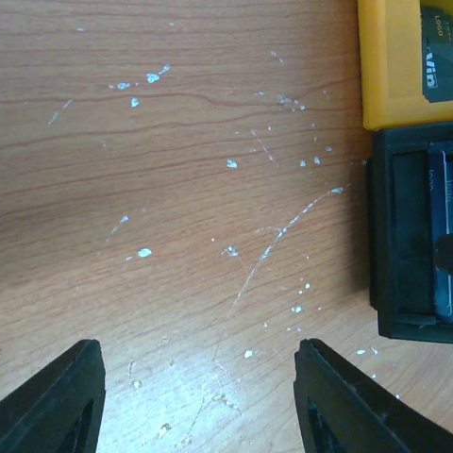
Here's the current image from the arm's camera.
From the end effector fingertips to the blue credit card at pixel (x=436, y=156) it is 18.6 centimetres.
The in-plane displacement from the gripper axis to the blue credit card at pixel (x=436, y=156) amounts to 13.2 centimetres to the right and 2.3 centimetres up.
